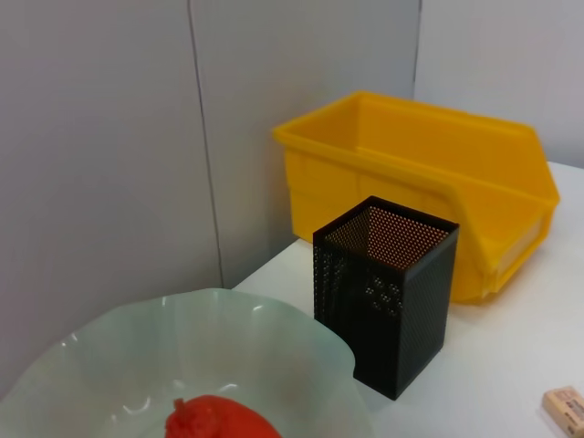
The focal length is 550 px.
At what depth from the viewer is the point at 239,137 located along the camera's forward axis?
0.499 metres

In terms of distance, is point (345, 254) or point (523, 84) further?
point (523, 84)

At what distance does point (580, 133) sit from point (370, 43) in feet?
0.963

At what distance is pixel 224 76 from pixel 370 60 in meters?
0.250

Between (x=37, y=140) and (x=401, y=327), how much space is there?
0.833ft

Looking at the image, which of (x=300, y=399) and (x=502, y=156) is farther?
(x=502, y=156)

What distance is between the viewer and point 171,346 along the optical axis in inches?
15.53

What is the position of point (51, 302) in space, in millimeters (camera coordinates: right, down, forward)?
(-162, 56, 388)

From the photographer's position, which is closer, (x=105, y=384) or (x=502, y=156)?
(x=105, y=384)

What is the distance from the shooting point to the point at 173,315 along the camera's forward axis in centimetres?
39.7

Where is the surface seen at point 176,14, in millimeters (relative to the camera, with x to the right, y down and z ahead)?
(-79, -150, 406)

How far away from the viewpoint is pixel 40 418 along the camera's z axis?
1.080ft

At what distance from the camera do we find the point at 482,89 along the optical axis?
733mm

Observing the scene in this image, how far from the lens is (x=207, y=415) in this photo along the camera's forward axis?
0.963 ft

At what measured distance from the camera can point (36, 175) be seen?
0.352 m

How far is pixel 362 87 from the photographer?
25.78 inches

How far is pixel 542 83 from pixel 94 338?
0.604m
